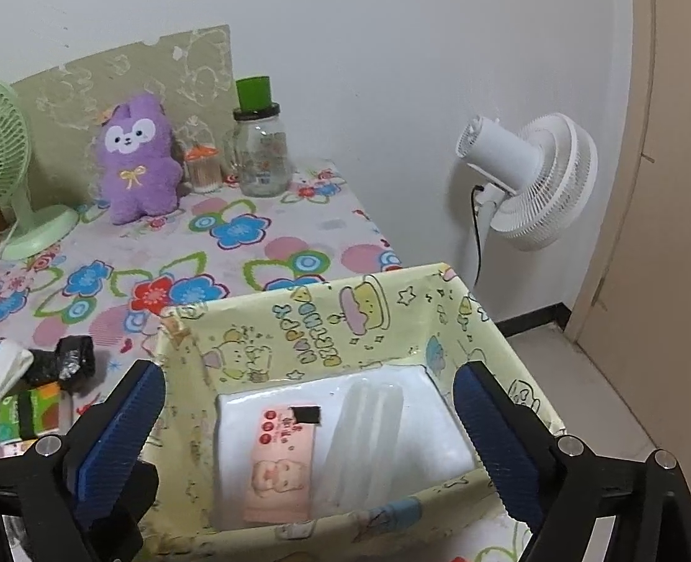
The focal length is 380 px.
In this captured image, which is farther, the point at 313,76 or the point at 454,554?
the point at 313,76

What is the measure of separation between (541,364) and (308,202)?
106.7 centimetres

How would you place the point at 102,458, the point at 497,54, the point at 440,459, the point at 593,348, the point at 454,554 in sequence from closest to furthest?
the point at 102,458 < the point at 454,554 < the point at 440,459 < the point at 497,54 < the point at 593,348

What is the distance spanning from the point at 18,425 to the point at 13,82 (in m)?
0.638

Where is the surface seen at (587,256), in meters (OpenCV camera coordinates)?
(0.836, -0.070, 1.123)

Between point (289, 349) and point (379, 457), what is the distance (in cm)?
9.8

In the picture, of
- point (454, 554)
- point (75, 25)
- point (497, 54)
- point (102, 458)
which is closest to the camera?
point (102, 458)

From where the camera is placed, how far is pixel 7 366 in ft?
0.783

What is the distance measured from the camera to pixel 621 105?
0.820 meters

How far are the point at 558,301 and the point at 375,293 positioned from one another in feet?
4.066

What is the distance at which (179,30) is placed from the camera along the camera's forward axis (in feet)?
1.660

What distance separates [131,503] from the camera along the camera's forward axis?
0.274 ft

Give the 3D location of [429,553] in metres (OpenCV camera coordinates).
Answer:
(0.055, 0.165, 0.185)

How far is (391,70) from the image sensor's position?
2.138 feet

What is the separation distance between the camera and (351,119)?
0.692 meters

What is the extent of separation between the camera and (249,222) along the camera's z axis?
51.7 cm

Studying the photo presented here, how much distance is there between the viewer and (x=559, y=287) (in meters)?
1.192

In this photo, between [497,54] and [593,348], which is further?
[593,348]

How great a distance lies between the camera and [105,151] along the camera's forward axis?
50.8 centimetres

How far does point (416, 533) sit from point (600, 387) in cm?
130.3

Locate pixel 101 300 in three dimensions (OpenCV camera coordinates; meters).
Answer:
(-0.285, 0.027, 0.384)

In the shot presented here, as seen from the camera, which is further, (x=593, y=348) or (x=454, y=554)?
(x=593, y=348)

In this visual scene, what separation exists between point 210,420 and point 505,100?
2.770 ft
